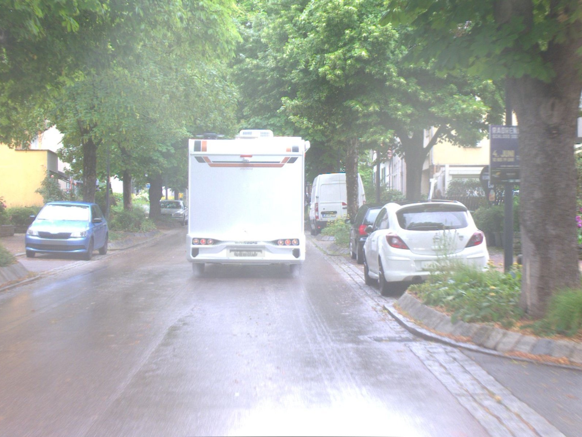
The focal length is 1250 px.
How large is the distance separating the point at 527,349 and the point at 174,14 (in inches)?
451

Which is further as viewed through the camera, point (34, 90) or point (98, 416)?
point (34, 90)

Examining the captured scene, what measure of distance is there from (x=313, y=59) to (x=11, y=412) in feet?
76.6

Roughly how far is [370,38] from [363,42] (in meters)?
0.21

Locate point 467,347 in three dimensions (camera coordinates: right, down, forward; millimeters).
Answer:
(1795, 1301, 12666)

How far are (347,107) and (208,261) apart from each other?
33.8ft

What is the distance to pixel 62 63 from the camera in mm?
23592

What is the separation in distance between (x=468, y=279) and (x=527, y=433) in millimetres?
7350

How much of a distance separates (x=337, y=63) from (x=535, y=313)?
18.5 meters

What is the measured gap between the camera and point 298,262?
23013 millimetres

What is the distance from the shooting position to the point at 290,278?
75.4 ft

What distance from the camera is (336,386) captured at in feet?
33.2

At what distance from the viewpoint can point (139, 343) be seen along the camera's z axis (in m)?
13.0

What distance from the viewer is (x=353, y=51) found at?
30.6 metres

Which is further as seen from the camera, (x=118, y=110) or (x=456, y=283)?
(x=118, y=110)

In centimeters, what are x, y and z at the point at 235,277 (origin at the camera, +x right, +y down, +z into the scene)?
(-104, 109, 2336)

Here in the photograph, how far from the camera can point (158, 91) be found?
122 ft

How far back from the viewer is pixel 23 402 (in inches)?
365

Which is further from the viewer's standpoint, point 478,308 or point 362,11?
point 362,11

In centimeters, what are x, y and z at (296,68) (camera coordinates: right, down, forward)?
(15, -390, 3269)

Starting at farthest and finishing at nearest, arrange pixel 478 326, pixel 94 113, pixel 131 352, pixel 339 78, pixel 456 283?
pixel 94 113 > pixel 339 78 > pixel 456 283 > pixel 478 326 > pixel 131 352

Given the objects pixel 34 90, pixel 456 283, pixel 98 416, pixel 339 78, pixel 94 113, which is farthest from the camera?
pixel 94 113

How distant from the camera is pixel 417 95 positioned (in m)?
30.9
